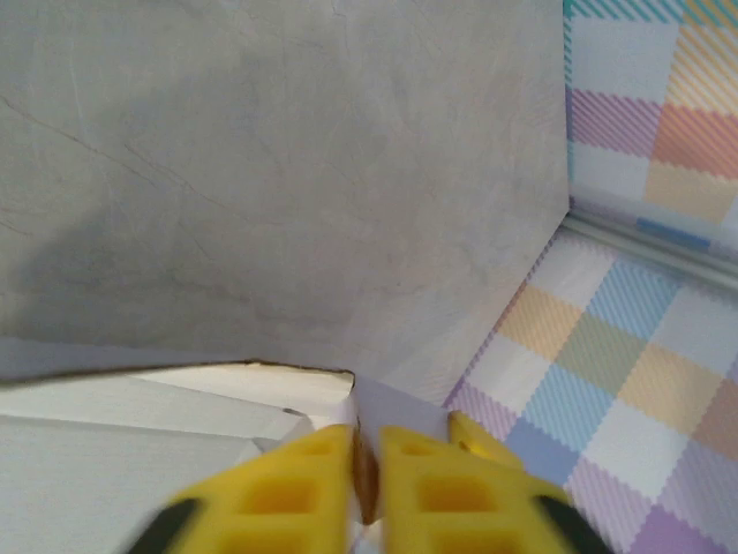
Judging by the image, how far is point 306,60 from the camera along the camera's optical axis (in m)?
0.21

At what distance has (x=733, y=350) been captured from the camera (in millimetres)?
562

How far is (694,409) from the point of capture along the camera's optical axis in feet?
1.82

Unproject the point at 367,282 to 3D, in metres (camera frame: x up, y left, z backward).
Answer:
(-0.003, -0.003, -0.329)

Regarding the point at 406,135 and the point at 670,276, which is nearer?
the point at 406,135

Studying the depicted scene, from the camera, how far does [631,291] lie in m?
0.63

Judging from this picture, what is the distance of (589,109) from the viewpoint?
19.23 inches

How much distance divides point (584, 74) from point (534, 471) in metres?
0.48

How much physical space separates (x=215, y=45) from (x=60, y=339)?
0.433 ft

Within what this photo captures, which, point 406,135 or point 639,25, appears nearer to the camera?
point 406,135

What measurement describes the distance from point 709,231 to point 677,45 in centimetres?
27.7

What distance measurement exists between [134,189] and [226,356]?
0.11 meters

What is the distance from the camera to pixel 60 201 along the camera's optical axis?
15.9cm

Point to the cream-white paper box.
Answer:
(173, 404)

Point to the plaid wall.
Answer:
(646,381)

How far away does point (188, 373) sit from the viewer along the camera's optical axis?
0.24 metres

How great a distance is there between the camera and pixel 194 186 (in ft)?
0.64

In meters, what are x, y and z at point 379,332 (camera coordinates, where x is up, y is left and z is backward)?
(-0.045, -0.015, -0.377)

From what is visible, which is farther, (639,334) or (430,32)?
(639,334)
